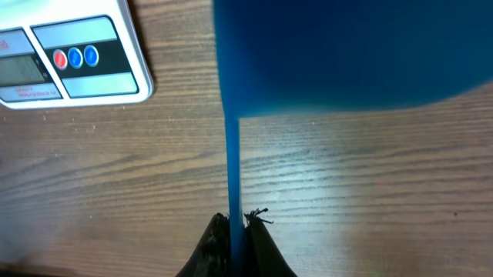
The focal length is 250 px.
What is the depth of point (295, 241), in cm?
24.0
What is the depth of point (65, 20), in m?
0.167
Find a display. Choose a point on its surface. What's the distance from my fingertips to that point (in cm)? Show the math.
Where the fingertips would meet: at (244, 229), depth ≈ 9.5 cm
Display: at (19, 71), depth ≈ 19.9 cm
Ahead = object depth − fingertip depth = 19.9 − 9.5 = 10.4 cm
Right of the fingertips ≈ -18.0 cm
Down from the fingertips ≈ -8.7 cm
Straight-line distance = √(ahead² + right² + down²) = √(10.4² + (-18.0)² + (-8.7)²) = 22.5 cm
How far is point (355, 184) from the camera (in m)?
0.200
